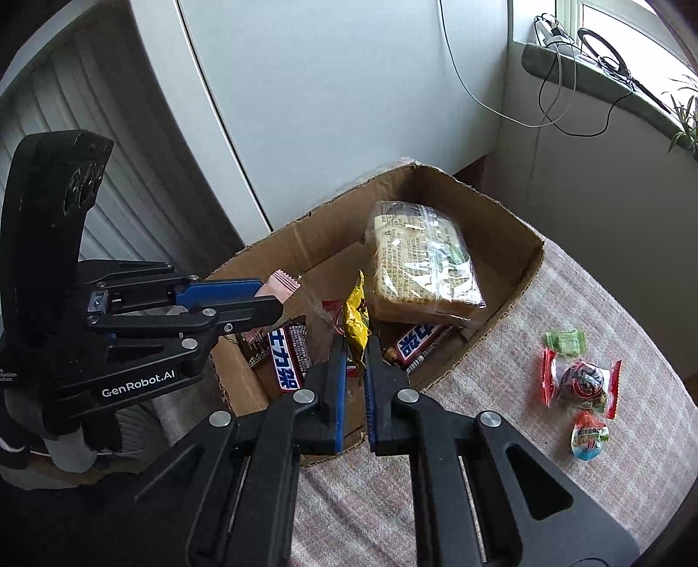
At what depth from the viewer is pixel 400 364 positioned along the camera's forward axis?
18.6cm

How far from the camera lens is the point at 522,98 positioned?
42.2 centimetres

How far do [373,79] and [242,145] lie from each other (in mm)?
189

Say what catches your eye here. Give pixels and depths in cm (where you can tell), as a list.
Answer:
- round colourful sweet (588, 436)
- small green sweet (565, 340): 18.4 cm
- red-ended wrapped sweet (583, 382)

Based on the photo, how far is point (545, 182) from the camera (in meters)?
0.50

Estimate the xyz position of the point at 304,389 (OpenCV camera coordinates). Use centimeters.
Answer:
(-1.5, 3.7, 8.2)

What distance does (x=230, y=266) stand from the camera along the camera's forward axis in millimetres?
217

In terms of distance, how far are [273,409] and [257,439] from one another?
0.01m

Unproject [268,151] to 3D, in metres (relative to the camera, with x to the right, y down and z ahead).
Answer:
(-0.092, -0.139, 0.268)

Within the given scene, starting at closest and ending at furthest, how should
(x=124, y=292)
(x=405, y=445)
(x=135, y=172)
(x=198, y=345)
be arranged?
(x=405, y=445)
(x=198, y=345)
(x=124, y=292)
(x=135, y=172)

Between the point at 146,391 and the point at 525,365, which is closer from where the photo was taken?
the point at 146,391

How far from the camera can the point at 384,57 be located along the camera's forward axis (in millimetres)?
263

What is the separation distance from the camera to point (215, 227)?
0.41 metres

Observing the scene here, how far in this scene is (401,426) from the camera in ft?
0.23

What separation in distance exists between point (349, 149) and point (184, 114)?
220 mm

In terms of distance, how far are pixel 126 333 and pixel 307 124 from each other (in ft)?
0.92

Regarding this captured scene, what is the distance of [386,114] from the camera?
1.089 feet

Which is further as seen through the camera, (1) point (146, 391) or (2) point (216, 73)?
(2) point (216, 73)
